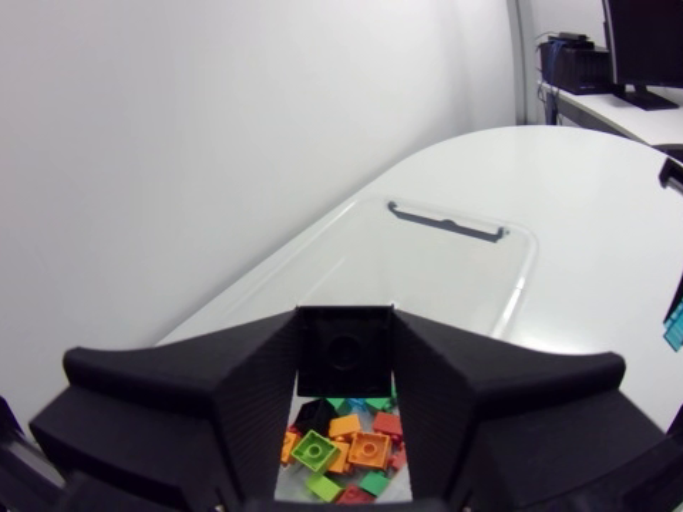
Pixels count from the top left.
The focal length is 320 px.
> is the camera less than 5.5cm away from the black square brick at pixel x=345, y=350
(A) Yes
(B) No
(B)
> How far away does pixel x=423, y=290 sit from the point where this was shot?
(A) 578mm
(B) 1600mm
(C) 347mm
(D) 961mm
(C)
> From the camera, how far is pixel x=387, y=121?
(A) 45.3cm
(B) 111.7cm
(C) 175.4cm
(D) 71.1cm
(D)
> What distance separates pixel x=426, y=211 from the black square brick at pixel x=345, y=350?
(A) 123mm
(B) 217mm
(B)
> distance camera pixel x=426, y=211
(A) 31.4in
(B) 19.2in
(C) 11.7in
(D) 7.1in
(C)
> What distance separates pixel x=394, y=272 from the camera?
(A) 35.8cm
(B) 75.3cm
(A)
